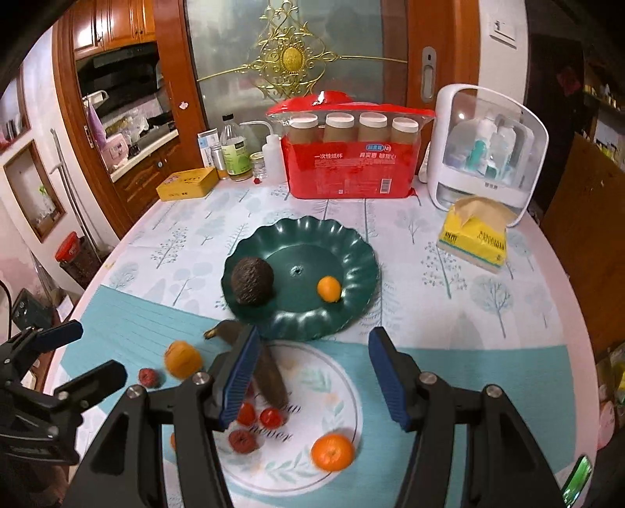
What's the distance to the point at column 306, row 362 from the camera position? about 28.8cm
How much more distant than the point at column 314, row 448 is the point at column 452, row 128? about 16.1cm
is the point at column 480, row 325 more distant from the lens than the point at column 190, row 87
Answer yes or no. no
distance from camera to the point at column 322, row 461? about 18.1cm
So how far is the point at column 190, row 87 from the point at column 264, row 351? about 75.3cm
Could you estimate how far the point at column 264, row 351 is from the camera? about 27.0cm
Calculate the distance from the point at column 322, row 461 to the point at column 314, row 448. about 1.7cm
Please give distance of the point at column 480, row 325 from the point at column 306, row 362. about 26.5cm
